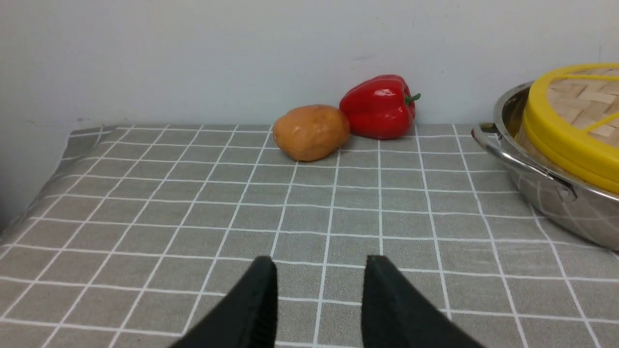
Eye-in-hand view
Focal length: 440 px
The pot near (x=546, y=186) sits 35.7 cm from the camera.
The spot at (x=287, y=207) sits 43.0 cm from the camera.
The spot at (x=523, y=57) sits 52.1 cm from the camera.
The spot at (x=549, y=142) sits 36.9 cm from the camera.
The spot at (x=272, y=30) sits 52.7 cm from the camera.
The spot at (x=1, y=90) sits 59.9 cm from the camera.
